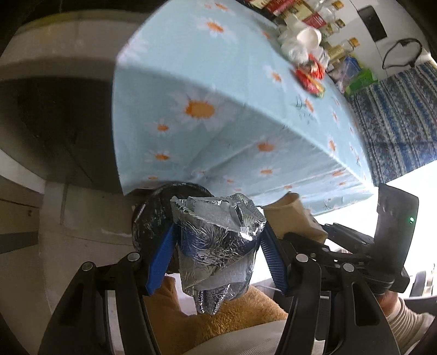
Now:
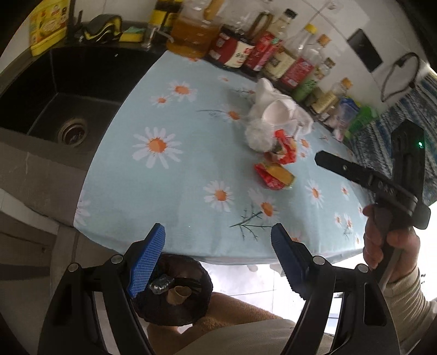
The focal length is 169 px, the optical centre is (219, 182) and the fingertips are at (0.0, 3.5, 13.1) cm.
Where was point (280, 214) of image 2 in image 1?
[318, 115]
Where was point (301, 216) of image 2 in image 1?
[329, 128]
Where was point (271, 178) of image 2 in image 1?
[309, 82]
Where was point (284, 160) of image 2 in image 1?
[316, 74]
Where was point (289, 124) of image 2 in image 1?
[316, 51]
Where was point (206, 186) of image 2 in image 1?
[264, 66]
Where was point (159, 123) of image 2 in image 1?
[213, 17]
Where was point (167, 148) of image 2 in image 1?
[225, 31]
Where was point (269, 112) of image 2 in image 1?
[302, 35]
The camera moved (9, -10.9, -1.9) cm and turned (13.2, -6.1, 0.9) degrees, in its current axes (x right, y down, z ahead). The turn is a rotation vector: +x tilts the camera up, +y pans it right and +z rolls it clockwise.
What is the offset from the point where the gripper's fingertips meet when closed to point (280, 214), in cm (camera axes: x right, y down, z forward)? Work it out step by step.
Same point in image 1: (318, 115)
Lens distortion: too large to triangulate
Depth by eye ≈ 24.4 cm
Right of the camera ≈ 9.4 cm
Down from the camera ≈ 4.9 cm
Offset = (right, down, depth) - fingertips = (9.4, 4.9, 24.4) - (0.0, 3.5, 13.1) = (9.4, 1.4, 11.3) cm
Would the fingertips close on that exact spot? no
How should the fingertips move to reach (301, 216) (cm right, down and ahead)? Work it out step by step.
Same point in image 1: (329, 128)
Lens distortion: too large to triangulate
Depth by eye ≈ 26.3 cm
Right of the camera ≈ 14.2 cm
Down from the camera ≈ 5.9 cm
Offset = (right, down, depth) - fingertips = (14.2, 5.9, 26.3) - (0.0, 3.5, 13.1) = (14.2, 2.4, 13.2) cm
Would the fingertips close on that exact spot? no
